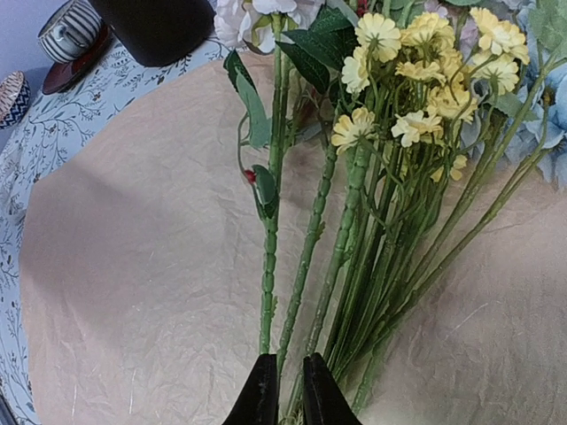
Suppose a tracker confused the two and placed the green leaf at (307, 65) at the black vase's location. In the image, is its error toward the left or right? left
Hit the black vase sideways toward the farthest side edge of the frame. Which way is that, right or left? right
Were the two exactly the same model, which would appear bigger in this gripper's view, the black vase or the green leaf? the green leaf
